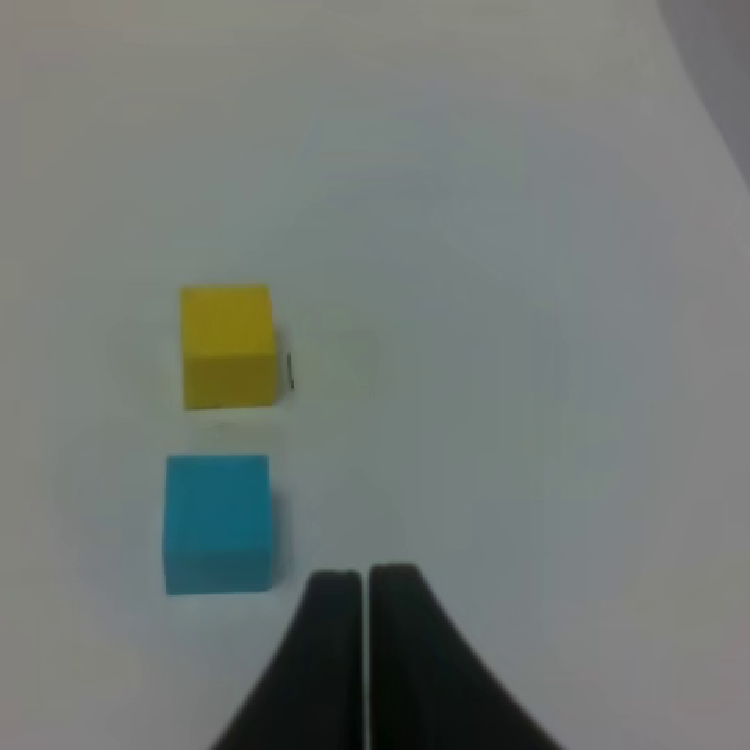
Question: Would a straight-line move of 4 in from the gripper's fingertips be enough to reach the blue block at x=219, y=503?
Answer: no

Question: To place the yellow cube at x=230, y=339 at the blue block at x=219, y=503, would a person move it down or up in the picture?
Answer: down

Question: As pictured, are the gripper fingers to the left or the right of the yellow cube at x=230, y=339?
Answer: right

